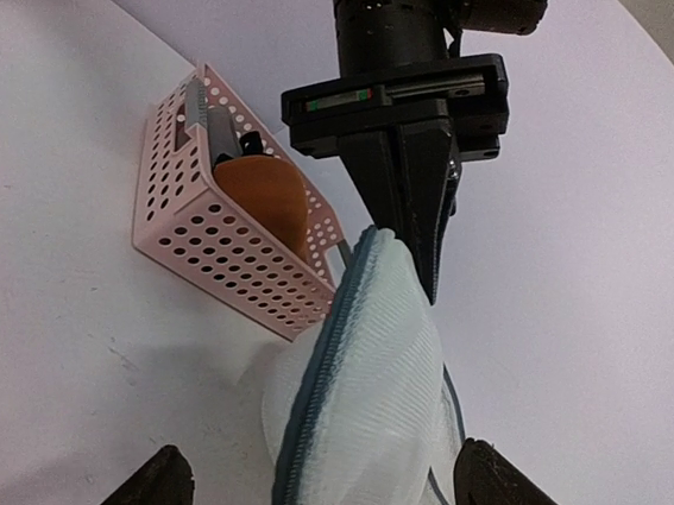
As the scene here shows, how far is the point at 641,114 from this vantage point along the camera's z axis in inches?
26.64

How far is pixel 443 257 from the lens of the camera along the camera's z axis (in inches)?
30.15

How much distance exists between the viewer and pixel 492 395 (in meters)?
0.697

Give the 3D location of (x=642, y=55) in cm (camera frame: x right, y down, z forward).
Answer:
(70.7, -45.7, 68.5)

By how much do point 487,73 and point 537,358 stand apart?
673mm

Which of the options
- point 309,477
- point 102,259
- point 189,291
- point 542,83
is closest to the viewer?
point 309,477

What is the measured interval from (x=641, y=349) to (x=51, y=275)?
879 mm

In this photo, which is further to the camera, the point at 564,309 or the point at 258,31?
the point at 564,309

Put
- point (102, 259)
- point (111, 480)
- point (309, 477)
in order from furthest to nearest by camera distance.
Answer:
1. point (102, 259)
2. point (111, 480)
3. point (309, 477)

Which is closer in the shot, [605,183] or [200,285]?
[200,285]

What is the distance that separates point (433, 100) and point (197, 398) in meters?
0.226

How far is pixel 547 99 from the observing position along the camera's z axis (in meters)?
0.746

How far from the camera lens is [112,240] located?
0.817 ft

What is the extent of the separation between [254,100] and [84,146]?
0.568m

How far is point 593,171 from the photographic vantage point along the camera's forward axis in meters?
0.699

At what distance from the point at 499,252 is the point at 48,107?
0.729 meters

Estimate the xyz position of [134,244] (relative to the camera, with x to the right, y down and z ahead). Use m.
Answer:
(-0.142, -0.006, 0.263)

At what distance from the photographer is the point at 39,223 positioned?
7.58 inches

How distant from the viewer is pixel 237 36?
60.9cm

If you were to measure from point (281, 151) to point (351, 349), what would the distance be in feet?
1.349

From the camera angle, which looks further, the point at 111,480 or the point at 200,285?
the point at 200,285

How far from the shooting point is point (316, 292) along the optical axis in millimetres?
356

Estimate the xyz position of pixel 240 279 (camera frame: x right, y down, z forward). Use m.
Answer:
(-0.077, 0.022, 0.319)
